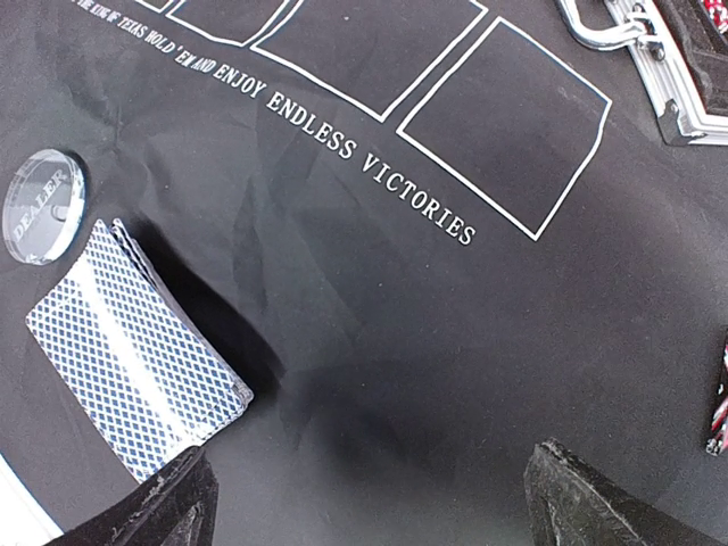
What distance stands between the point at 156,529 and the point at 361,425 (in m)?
0.090

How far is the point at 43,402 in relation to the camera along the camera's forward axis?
14.2 centimetres

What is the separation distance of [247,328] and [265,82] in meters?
0.104

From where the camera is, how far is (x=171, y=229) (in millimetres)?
148

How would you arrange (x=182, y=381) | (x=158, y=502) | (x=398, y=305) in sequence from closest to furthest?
(x=158, y=502), (x=182, y=381), (x=398, y=305)

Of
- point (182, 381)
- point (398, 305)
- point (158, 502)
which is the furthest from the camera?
point (398, 305)

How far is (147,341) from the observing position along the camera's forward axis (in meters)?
0.121

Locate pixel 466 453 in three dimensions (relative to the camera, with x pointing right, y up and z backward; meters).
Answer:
(0.040, -0.072, -0.139)

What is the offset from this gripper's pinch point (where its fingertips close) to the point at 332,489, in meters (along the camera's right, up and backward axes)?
(-0.015, -0.035, -0.045)

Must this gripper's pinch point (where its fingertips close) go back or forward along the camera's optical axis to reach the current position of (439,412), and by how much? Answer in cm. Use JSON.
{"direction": "forward", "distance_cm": 4.7}

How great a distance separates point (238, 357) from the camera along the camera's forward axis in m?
0.143

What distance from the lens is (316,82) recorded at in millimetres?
151

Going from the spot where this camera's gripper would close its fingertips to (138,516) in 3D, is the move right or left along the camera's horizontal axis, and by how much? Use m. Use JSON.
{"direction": "left", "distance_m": 0.047}

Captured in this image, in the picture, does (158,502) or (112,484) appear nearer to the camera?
(158,502)

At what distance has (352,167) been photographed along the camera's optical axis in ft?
0.489

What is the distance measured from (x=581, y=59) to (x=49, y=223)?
0.280 metres

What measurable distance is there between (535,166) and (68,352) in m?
0.204

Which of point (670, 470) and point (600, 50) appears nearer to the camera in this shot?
point (670, 470)

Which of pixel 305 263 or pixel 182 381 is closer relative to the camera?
pixel 182 381

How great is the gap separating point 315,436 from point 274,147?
0.116 metres

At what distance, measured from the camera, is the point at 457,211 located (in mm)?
148

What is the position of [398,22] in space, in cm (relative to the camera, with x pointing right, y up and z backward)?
(1.5, 11.6, -15.6)

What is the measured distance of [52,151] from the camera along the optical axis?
150 millimetres

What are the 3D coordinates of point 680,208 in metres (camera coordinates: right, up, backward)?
(0.157, 0.031, -0.148)

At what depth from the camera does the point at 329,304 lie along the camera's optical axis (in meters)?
0.145

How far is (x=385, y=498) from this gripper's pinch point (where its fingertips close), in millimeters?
59

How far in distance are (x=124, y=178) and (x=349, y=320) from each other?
121 millimetres
